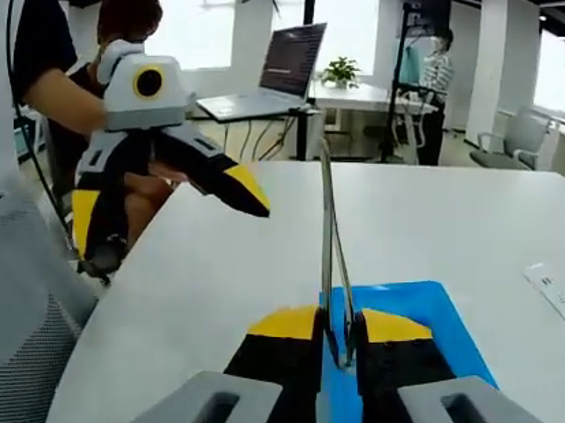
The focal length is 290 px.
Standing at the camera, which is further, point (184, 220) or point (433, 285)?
point (184, 220)

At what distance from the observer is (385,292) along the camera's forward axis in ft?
0.836

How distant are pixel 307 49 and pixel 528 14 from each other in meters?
4.283

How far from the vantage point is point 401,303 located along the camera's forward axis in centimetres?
26.0

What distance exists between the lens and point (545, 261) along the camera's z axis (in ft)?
1.024

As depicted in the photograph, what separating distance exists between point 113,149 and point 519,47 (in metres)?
4.595

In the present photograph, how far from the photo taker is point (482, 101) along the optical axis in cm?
322.7

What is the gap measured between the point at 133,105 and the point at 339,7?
14.655ft

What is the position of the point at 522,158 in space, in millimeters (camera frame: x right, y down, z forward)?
(1765, -355, 1572)

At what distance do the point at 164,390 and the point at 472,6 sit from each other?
18.026 ft

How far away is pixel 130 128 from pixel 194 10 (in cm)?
481.2

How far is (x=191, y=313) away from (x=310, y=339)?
245 mm

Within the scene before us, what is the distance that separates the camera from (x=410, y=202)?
0.515m

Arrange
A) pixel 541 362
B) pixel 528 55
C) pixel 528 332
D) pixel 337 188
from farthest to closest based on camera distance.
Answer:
1. pixel 528 55
2. pixel 337 188
3. pixel 528 332
4. pixel 541 362

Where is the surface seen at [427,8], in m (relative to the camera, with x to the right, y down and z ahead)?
(0.848, -1.259, 1.287)

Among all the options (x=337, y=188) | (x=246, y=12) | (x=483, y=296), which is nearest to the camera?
(x=483, y=296)

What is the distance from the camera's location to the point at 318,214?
48.1cm

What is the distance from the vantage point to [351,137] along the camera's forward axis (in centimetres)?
292.0

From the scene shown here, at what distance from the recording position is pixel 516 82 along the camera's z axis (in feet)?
8.948

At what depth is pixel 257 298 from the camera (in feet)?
1.038

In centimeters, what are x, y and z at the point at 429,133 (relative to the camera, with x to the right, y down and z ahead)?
(125.4, -67.2, 218.4)

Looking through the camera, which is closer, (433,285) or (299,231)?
(433,285)

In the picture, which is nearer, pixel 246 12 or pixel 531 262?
pixel 531 262
